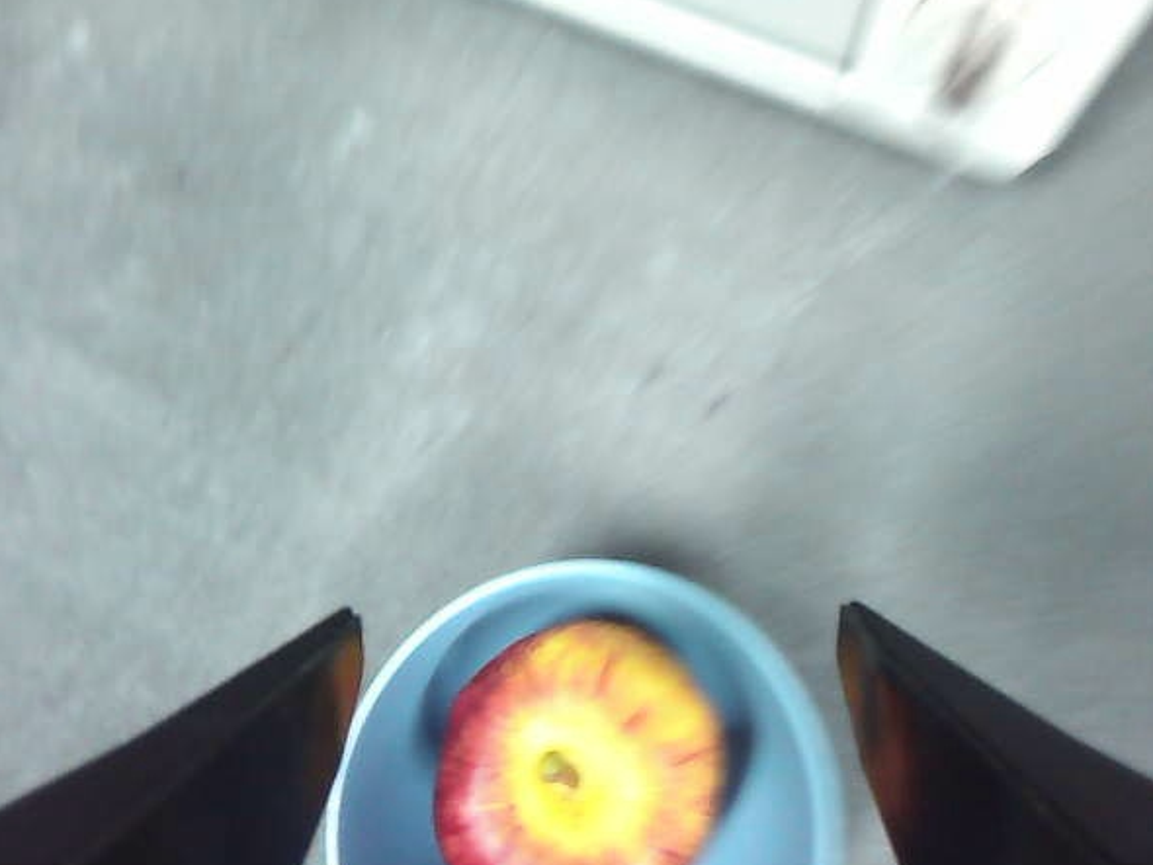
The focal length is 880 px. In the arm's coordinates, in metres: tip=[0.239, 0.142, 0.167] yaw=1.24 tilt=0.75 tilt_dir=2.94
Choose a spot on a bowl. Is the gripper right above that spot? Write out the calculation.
Bowl: at (792, 741)
Going straight down, the gripper lands at: (644, 690)
Error right in the image: about 0.035 m
Error up in the image: about -0.010 m
Image right, in the arm's axes = (cos(yaw), sin(yaw)) = (cos(1.24), sin(1.24)) = (0.325, 0.946)
Image up, in the arm's axes = (-sin(yaw), cos(yaw)) = (-0.946, 0.325)
Move = error right * image right + error up * image up = 0.035 * (0.325, 0.946) + (-0.010) * (-0.946, 0.325) = (0.021, 0.030) m
New position = tip + move = (0.239, 0.142) + (0.021, 0.030) = (0.260, 0.172) m
Length of the move = sqrt(0.021^2 + 0.030^2) = 0.037 m
Lined up (within 0.02 m)? 0.037 >= 0.02, so no
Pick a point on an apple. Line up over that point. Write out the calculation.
Apple: at (575, 776)
Going straight down, the gripper lands at: (644, 690)
Error right in the image: about -0.017 m
Error up in the image: about -0.018 m
Image right, in the arm's axes = (cos(yaw), sin(yaw)) = (cos(1.24), sin(1.24)) = (0.325, 0.946)
Image up, in the arm's axes = (-sin(yaw), cos(yaw)) = (-0.946, 0.325)
Move = error right * image right + error up * image up = -0.017 * (0.325, 0.946) + (-0.018) * (-0.946, 0.325) = (0.012, -0.022) m
New position = tip + move = (0.239, 0.142) + (0.012, -0.022) = (0.251, 0.120) m
Length of the move = sqrt(0.012^2 + (-0.022)^2) = 0.025 m
Lined up before the move (within 0.02 m)? 0.025 >= 0.02, so no
